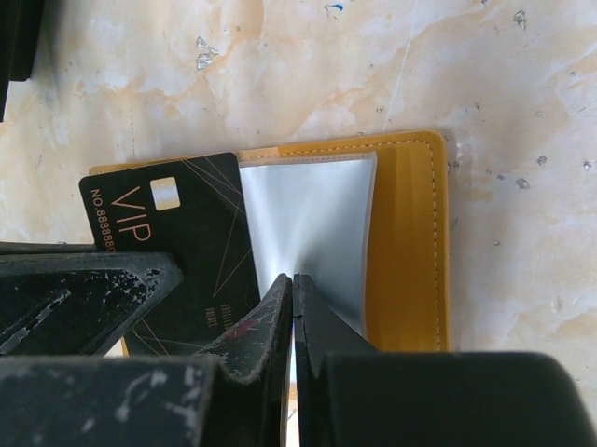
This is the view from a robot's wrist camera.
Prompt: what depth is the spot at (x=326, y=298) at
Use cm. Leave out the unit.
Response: 14

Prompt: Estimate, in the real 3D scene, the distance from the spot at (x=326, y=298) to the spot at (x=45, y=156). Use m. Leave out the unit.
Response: 0.19

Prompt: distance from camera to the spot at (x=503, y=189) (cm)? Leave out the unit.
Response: 11

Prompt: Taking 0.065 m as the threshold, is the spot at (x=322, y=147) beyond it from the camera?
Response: Yep.

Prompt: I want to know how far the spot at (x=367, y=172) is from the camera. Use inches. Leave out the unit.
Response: 5

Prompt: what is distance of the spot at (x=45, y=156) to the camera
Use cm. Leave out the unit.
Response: 23

